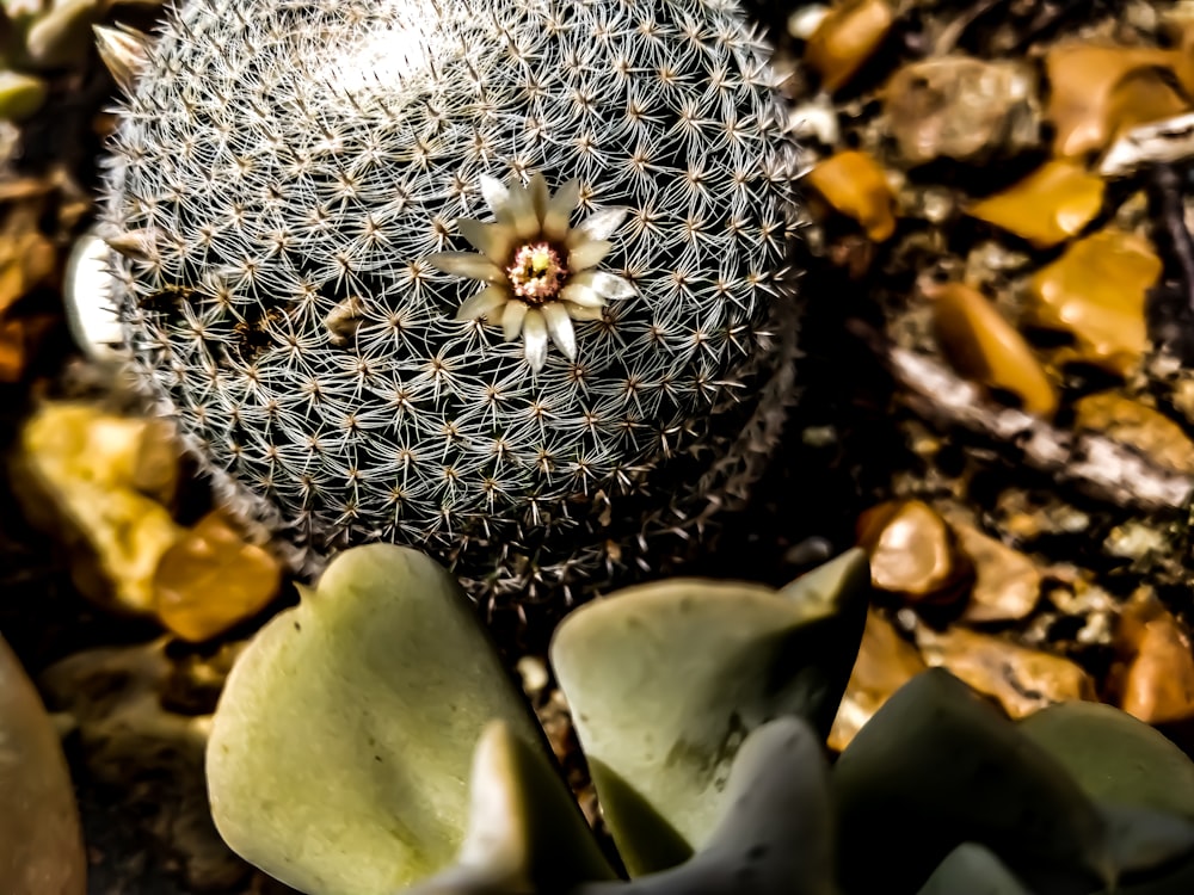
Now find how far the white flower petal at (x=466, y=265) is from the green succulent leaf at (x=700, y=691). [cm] Approximately 3.9 cm.
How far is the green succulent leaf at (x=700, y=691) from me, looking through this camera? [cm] Approximately 10.5 cm.
